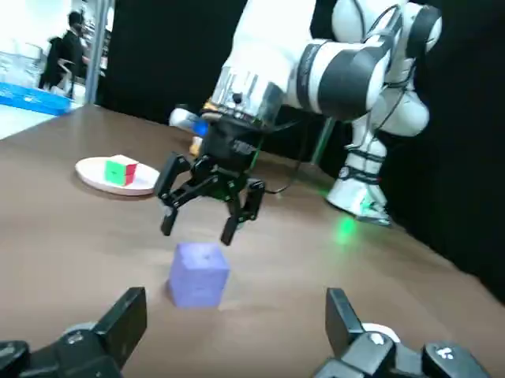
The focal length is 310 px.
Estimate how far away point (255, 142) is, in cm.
42.8
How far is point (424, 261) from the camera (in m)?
0.82
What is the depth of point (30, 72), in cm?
114.3
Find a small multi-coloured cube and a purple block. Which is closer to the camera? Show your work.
Small multi-coloured cube: pixel (120, 167), depth ≈ 64.8 cm
Purple block: pixel (200, 268), depth ≈ 38.2 cm
Compare the depths: 38.2 < 64.8
Closer to the camera: purple block
